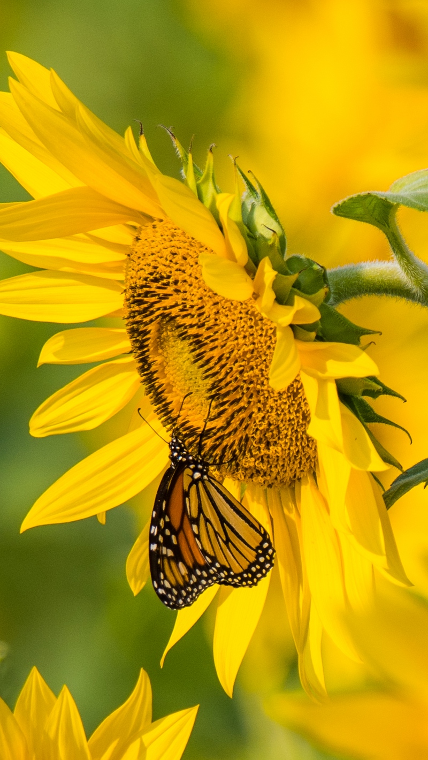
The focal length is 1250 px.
the sunflower center disc span: 86 millimeters
the monarch butterfly camera depth: 425 millimeters
3D distance between the monarch butterfly at pixel (200, 534) and the sunflower center disc at pixel (211, 363): 75 millimeters
the sunflower center disc depth value: 376 millimeters
